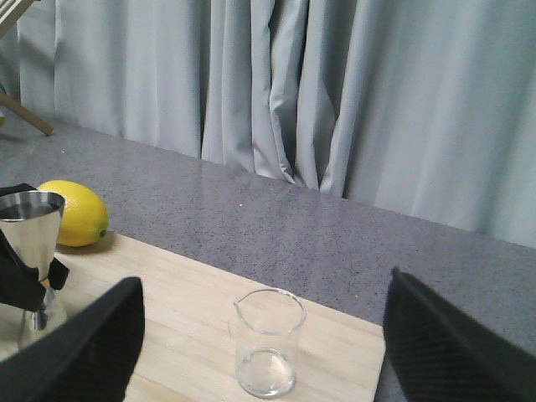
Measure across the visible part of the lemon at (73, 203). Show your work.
Real span ~ 6.9 cm
Endpoints: (66, 181), (88, 244)
Span in the image = sqrt((88 - 66)**2 + (244 - 181)**2) = 67 px
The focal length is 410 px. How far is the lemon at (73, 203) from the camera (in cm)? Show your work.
Depth = focal length * real span / span in the image = 410 * 6.9 / 67 = 42.2 cm
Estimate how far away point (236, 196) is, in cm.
64.7
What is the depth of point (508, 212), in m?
0.607
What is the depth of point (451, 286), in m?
0.478
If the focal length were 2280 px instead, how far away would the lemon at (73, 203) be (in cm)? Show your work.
Depth = focal length * real span / span in the image = 2280 * 6.9 / 67 = 234.8 cm
